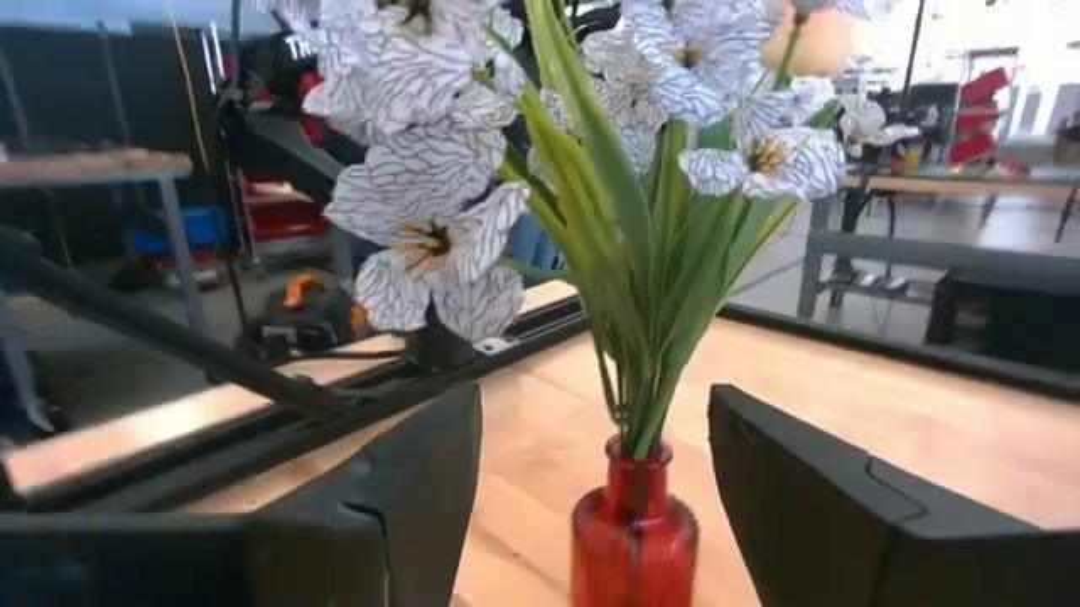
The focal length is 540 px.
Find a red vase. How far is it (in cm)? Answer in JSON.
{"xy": [633, 540], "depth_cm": 24.0}
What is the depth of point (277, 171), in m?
0.529
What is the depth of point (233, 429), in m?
0.441
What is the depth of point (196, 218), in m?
2.942
